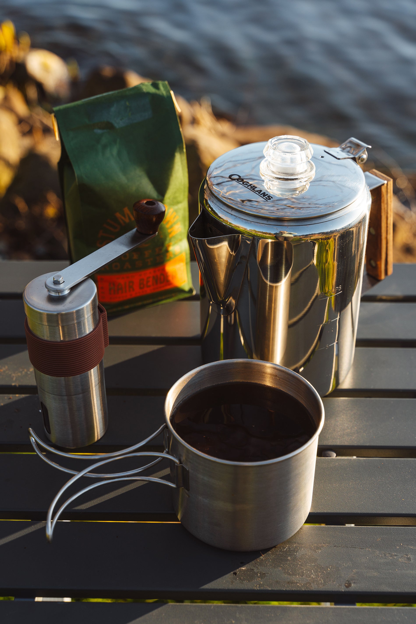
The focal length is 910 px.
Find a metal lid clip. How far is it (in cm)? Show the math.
Pixel: (350, 150)
Endpoints: (324, 150), (370, 147)
Size in the image = sqrt((370 - 324)**2 + (150 - 147)**2) = 46 px
Real size ~ 3.7 cm
Distance from the camera = focal length * real size / size in the image = 910 * 3.7 / 46 = 73.2 cm
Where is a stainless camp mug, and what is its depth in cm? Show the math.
Pixel: (224, 481)
Endpoints: (57, 494), (314, 462)
Size in the image = sqrt((314 - 57)**2 + (494 - 462)**2) = 259 px
Real size ~ 17.3 cm
Distance from the camera = focal length * real size / size in the image = 910 * 17.3 / 259 = 60.8 cm
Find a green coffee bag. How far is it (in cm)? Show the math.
Pixel: (121, 177)
Endpoints: (114, 91), (144, 304)
Size in the image = sqrt((144 - 114)**2 + (304 - 91)**2) = 215 px
Real size ~ 19.3 cm
Distance from the camera = focal length * real size / size in the image = 910 * 19.3 / 215 = 81.7 cm
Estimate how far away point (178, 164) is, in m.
0.84
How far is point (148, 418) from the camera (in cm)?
73.2
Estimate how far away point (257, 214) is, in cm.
65.7
